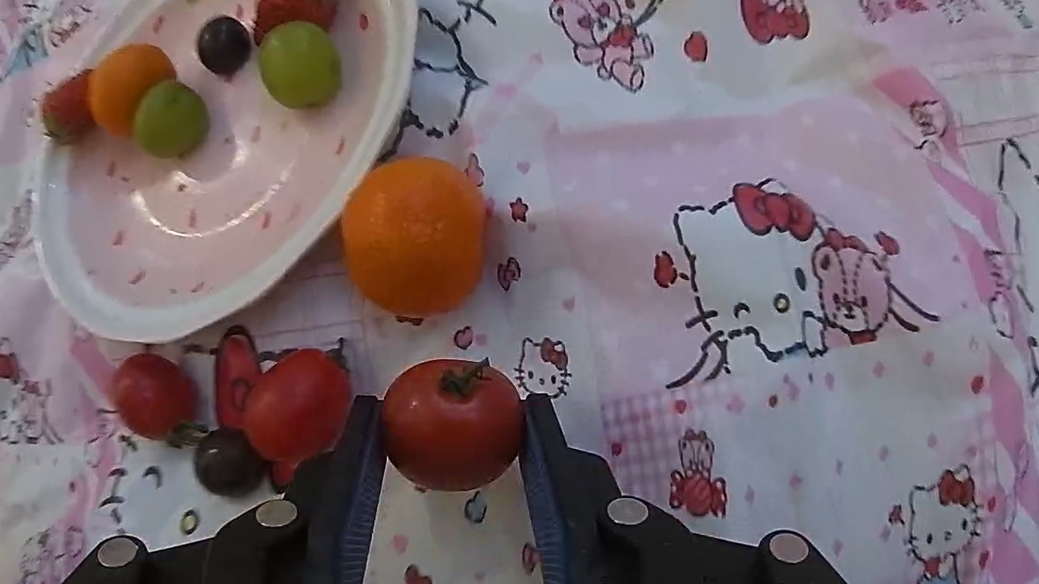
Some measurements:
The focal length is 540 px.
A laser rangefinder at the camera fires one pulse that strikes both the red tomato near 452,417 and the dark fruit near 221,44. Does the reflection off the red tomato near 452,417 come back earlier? yes
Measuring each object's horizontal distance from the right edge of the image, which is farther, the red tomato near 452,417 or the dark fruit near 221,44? the dark fruit
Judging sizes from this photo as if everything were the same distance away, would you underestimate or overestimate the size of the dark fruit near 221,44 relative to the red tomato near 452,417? underestimate
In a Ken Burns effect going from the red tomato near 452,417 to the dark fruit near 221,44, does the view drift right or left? left
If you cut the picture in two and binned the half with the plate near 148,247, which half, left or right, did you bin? left
